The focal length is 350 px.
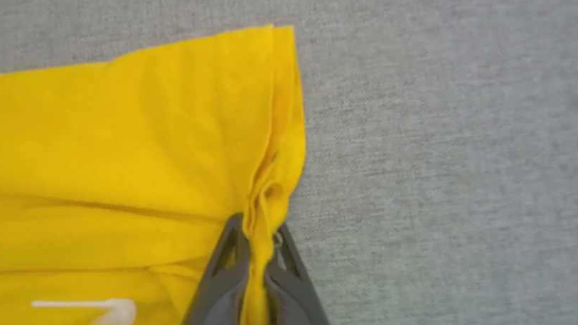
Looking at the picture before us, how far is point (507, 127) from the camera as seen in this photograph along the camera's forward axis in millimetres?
116

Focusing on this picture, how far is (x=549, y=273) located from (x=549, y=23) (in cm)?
8.1

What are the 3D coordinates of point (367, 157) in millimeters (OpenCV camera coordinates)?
(23, -1, 110)

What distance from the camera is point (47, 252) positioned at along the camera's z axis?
0.091 metres

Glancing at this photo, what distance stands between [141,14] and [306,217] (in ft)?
0.290

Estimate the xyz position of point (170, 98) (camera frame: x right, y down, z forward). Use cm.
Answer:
(-3.5, -1.9, 10.2)

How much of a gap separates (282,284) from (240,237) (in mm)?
18

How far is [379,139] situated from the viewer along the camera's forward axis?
11.2 centimetres

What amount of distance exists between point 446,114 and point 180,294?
0.312 ft

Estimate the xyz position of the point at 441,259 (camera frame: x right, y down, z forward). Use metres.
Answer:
(0.043, 0.028, 0.105)

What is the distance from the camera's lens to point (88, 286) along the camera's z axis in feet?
0.303

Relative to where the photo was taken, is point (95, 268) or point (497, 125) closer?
point (95, 268)

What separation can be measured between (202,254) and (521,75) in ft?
0.371

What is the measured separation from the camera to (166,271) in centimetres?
9.3

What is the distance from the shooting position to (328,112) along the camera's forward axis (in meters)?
0.113

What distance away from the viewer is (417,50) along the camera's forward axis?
0.121 metres

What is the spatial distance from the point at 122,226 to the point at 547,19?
151 millimetres

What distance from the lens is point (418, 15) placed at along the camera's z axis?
124 millimetres

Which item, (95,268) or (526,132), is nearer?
(95,268)

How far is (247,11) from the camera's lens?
121 mm
